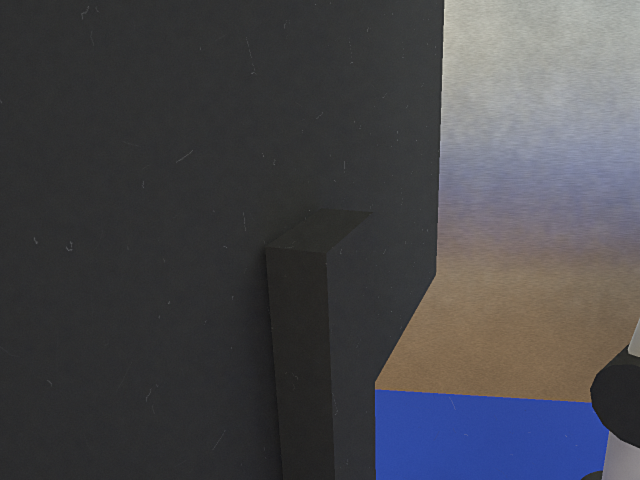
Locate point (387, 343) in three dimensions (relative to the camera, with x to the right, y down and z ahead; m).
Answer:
(0.048, 0.074, 0.395)

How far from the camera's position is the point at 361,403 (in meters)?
0.256

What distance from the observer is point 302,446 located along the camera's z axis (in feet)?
0.762

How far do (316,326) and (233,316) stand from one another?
0.034 metres

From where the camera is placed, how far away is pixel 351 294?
22.8cm

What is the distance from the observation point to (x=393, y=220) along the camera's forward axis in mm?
379

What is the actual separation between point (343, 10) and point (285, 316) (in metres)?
0.149

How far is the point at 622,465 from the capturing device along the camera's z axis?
368 mm

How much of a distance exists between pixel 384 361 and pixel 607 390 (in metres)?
0.144

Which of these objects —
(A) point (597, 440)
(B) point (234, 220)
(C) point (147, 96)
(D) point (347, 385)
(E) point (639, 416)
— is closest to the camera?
(C) point (147, 96)

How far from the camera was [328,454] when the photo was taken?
0.748 ft

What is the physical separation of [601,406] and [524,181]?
53.6cm

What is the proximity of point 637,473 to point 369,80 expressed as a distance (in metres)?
0.308

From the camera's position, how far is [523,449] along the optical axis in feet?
1.635

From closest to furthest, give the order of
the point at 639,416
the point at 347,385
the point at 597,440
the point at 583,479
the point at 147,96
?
the point at 147,96
the point at 347,385
the point at 639,416
the point at 583,479
the point at 597,440

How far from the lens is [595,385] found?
358 millimetres

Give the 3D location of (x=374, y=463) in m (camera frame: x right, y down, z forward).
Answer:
(0.029, 0.117, 0.288)

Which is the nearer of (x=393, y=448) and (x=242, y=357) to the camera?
(x=242, y=357)

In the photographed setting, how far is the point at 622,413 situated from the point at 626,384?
0.070ft

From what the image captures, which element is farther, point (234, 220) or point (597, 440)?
point (597, 440)

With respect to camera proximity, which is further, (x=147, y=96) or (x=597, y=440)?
(x=597, y=440)

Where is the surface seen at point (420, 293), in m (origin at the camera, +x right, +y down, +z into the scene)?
(0.089, 0.047, 0.484)

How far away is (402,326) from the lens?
17.04 inches
